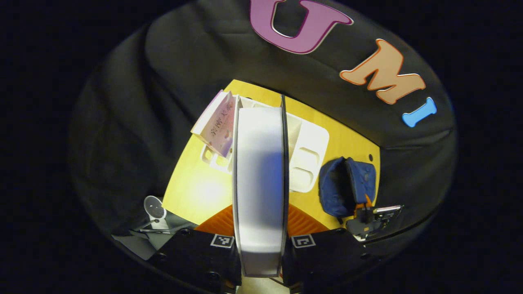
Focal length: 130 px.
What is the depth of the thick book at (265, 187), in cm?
9.8
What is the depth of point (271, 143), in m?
0.10
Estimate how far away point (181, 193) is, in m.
0.40
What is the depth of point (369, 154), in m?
0.66
